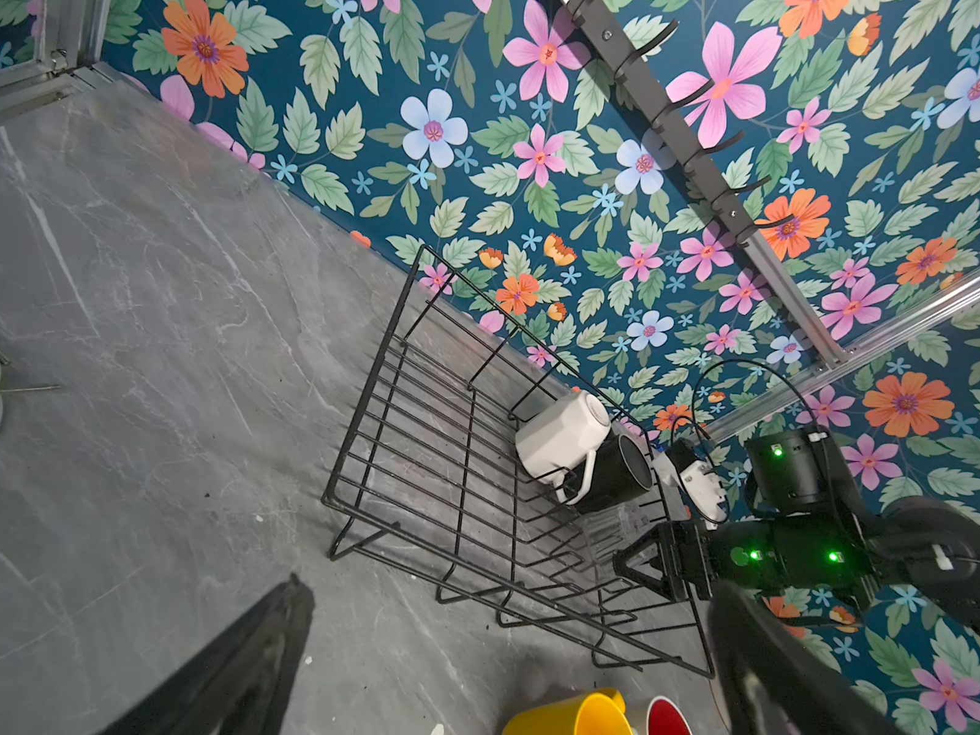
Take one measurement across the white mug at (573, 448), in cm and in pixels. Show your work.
Actual span ≈ 9.4 cm
Endpoints: (542, 411), (592, 470)
Apparent span = √((592 - 542)² + (470 - 411)²) = 77 px
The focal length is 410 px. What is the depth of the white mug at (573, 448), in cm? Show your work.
Distance from the camera = focal length · actual span / apparent span = 410 · 9.4 / 77 = 50.1 cm
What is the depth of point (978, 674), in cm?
56.6
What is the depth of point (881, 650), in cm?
64.4
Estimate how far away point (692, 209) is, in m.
0.641
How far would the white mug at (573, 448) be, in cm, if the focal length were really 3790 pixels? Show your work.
Distance from the camera = focal length · actual span / apparent span = 3790 · 9.4 / 77 = 462.7 cm
